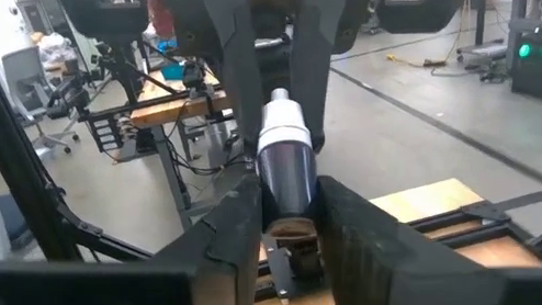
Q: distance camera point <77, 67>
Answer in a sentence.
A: Point <77, 67> appears at a camera distance of 1.74 m.
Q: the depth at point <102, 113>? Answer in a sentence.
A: Seen from the camera, point <102, 113> lies at a depth of 1.71 m.
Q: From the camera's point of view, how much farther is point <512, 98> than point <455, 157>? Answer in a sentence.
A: The distance from the camera to point <512, 98> exceeds that to point <455, 157> by 0.61 m.
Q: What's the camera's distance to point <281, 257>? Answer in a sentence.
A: Looking through the camera, point <281, 257> is about 0.66 m away.
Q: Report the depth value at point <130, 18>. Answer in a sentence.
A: The distance from the camera to point <130, 18> is 0.16 m.
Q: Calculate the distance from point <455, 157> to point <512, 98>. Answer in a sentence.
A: Measured point to point, point <455, 157> and point <512, 98> are 1.11 m apart.
